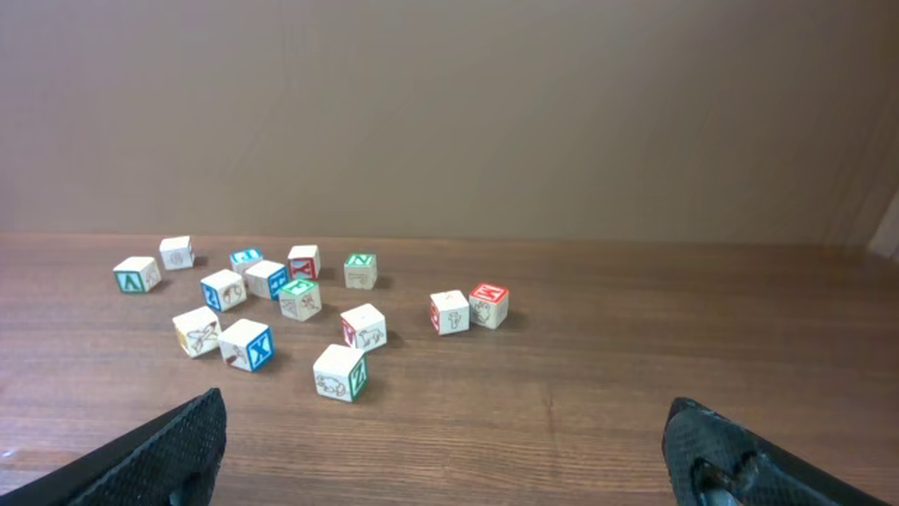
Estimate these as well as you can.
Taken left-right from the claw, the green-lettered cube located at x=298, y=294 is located fourteen centimetres left.
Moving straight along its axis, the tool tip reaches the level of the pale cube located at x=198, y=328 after twenty-six centimetres.
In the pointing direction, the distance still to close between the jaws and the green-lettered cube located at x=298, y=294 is thirty-one centimetres.
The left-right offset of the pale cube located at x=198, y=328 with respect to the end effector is twenty-two centimetres left.
